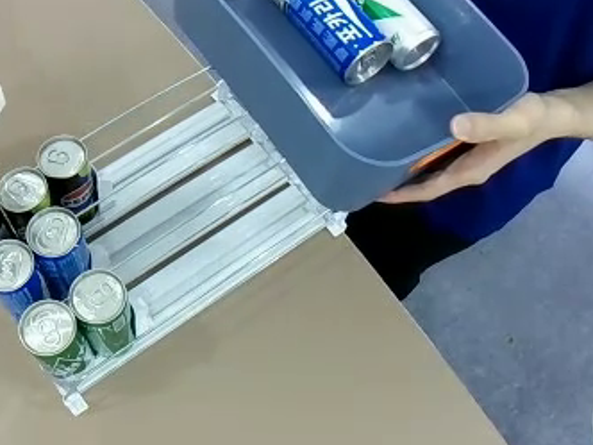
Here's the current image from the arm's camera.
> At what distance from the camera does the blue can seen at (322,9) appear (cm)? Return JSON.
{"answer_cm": 56.2}
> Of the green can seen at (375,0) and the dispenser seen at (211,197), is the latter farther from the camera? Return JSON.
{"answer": true}
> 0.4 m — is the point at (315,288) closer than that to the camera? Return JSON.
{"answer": false}
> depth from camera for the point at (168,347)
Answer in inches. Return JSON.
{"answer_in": 26.6}
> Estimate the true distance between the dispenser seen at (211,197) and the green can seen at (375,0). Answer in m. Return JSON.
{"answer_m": 0.306}
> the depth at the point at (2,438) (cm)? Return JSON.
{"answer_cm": 60.3}
